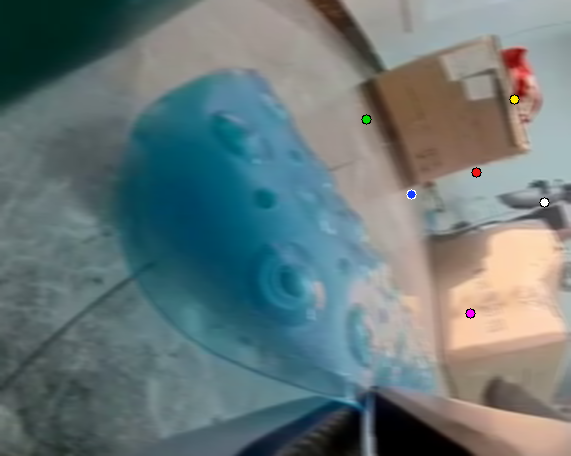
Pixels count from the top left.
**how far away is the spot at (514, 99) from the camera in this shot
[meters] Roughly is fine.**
Roughly 0.57 m.

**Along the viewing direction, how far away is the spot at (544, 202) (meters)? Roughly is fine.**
Roughly 0.86 m.

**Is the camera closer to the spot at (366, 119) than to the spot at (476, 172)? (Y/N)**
Y.

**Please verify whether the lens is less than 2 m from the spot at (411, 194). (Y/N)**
Y.

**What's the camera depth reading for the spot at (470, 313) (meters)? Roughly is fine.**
Roughly 0.66 m.

